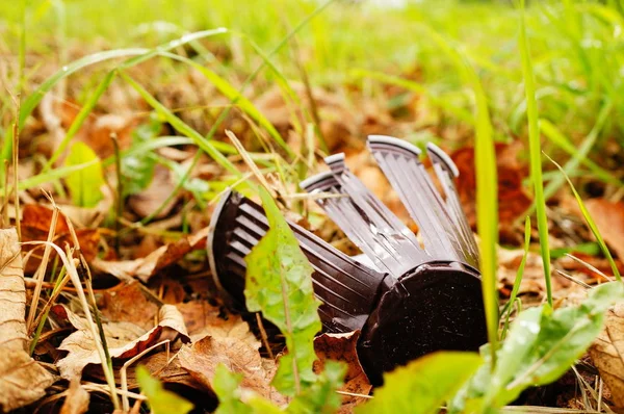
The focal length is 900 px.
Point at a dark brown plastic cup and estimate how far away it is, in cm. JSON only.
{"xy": [361, 291], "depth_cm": 31.7}
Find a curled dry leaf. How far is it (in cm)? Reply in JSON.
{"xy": [114, 339], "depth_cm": 34.4}
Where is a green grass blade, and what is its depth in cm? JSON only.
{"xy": [482, 188], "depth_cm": 25.0}
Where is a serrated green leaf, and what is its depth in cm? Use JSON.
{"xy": [284, 299], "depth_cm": 29.3}
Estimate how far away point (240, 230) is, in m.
0.363
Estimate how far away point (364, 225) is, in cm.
34.3
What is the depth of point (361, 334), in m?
0.317
